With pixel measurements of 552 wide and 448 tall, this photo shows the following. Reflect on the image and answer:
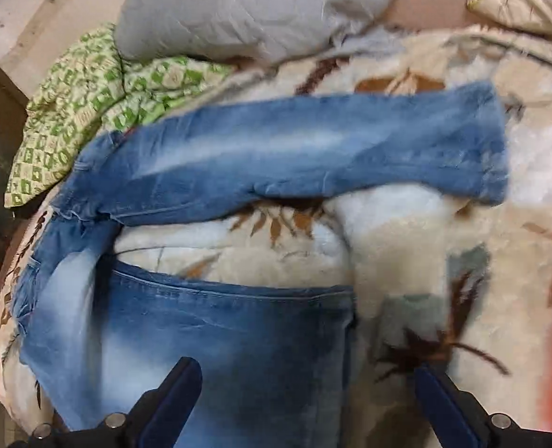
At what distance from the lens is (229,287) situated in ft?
0.661

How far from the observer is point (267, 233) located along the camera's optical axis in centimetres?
22.8

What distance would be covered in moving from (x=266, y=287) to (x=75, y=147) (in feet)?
1.827

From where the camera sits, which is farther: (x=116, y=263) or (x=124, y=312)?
(x=116, y=263)

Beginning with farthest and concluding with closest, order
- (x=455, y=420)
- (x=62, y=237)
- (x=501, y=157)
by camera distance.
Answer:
(x=62, y=237), (x=501, y=157), (x=455, y=420)

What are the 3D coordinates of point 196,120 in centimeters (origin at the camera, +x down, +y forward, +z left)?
(-13.8, 35.6, 10.5)

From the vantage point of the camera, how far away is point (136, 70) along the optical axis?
0.513 meters

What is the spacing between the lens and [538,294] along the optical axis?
0.122 m

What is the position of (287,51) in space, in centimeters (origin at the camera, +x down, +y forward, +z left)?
(-25.4, 37.1, -1.0)

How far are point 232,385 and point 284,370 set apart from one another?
0.118 feet

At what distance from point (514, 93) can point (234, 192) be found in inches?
12.66

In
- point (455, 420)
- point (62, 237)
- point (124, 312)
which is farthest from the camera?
point (62, 237)

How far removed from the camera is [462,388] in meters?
0.115

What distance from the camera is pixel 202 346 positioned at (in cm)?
18.3

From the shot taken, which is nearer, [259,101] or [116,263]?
[116,263]

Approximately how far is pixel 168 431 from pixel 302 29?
0.439m

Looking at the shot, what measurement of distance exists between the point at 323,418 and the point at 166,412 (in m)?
0.095

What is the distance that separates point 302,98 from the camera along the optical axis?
0.300 metres

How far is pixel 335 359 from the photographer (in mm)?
147

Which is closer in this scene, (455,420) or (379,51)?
(455,420)

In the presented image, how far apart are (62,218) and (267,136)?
326 mm

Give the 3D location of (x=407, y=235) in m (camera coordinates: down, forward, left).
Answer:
(0.006, 0.181, -0.087)

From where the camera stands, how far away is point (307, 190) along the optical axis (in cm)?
22.0
